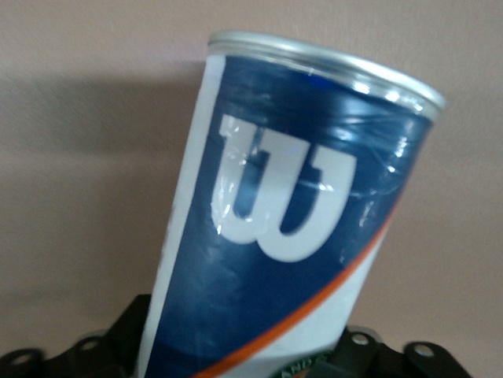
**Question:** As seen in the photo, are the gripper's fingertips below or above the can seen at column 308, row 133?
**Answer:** below

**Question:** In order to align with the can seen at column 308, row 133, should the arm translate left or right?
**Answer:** right

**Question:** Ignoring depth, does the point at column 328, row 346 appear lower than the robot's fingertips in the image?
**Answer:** yes

